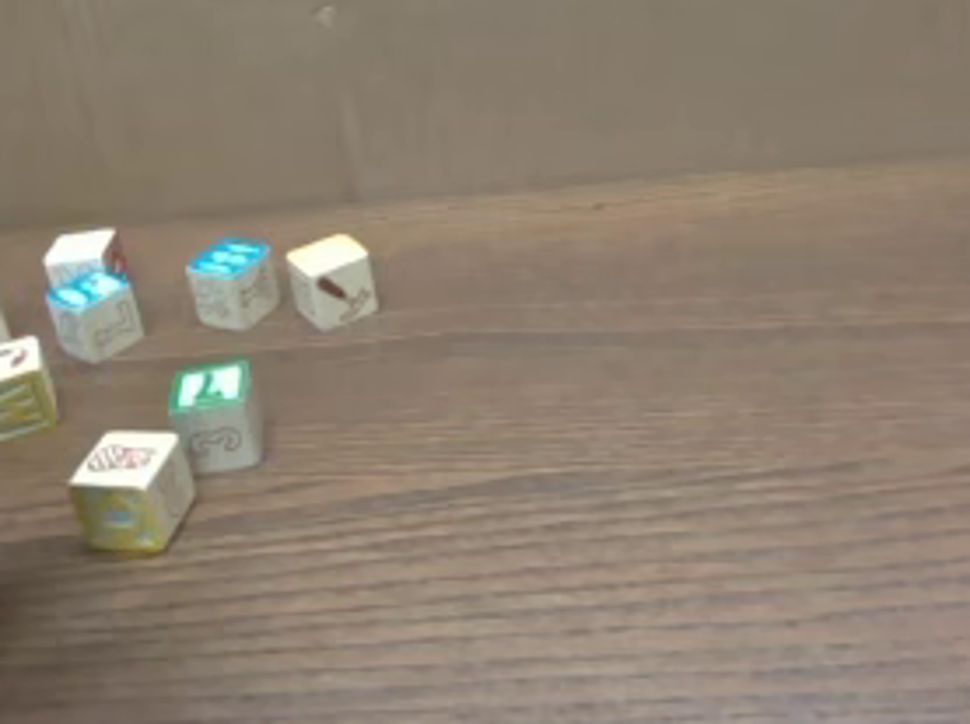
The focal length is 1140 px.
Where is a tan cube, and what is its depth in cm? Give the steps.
Position in the image: (134, 487)
Edge pixels: (71, 493), (194, 493)
Apparent size = 194 − 71 = 123 px
Actual size ≈ 4.2 cm
Distance = focal length × actual size ÷ apparent size = 1140 × 4.2 ÷ 123 = 38.9 cm
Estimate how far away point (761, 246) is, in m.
0.538
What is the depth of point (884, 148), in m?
0.603
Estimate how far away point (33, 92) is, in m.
0.661
